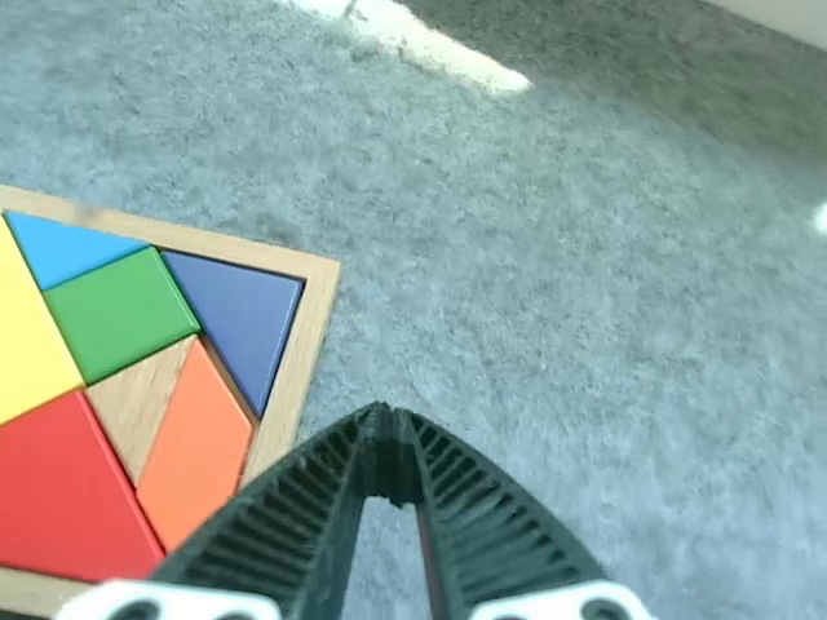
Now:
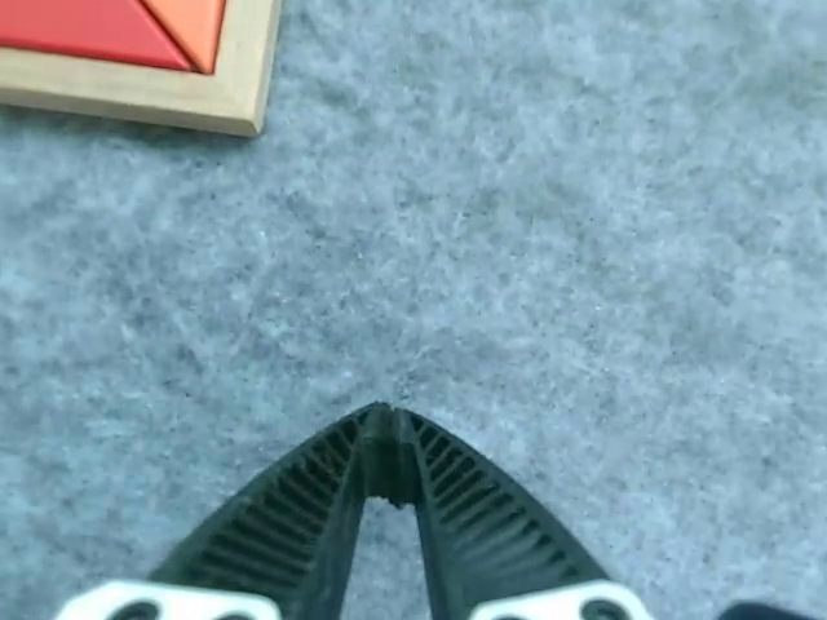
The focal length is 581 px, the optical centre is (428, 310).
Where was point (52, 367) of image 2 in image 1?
out of view
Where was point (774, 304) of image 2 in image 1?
out of view
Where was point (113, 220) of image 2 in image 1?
out of view
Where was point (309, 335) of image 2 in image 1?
out of view
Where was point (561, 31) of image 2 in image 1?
hidden
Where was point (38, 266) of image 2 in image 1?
out of view
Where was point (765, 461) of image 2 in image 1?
out of view
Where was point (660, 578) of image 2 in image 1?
out of view
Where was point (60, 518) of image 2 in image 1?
out of view
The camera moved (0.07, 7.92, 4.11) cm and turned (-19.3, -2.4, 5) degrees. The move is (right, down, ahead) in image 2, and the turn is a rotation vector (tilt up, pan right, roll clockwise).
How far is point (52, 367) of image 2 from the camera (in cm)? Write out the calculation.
In image 1: out of view, so can't triangulate
Depth ≈ 12.7 cm
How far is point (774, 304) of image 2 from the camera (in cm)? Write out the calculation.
In image 1: out of view, so can't triangulate
Depth ≈ 14.4 cm
